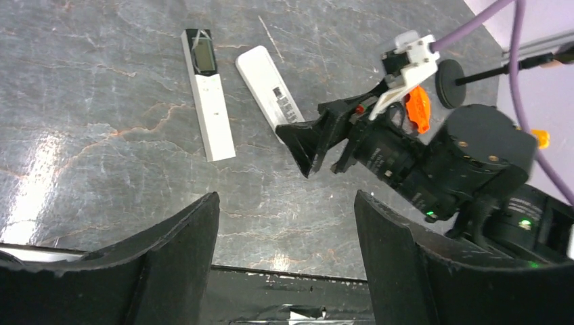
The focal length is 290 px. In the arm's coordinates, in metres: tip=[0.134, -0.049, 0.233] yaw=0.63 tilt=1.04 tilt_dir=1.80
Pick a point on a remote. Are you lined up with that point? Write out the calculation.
Remote: pixel (210, 107)
Spot straight below the gripper: (180, 186)
Gap right in the picture ≈ 0.026 m
Gap up in the picture ≈ 0.090 m
Picture right, in the arm's axes = (cos(yaw), sin(yaw)) = (cos(0.63), sin(0.63)) = (0.808, 0.589)
Picture up, in the arm's axes = (-sin(yaw), cos(yaw)) = (-0.589, 0.808)
Move = gap right · picture right + gap up · picture up = 0.026 · (0.808, 0.589) + 0.090 · (-0.589, 0.808) = (-0.032, 0.088) m
Goal = tip + move = (0.134, -0.049) + (-0.032, 0.088) = (0.102, 0.039) m
Distance to move = √((-0.032)² + 0.088²) = 0.094 m
Lined up (within 0.02 m)? 0.094 ≥ 0.02, so no
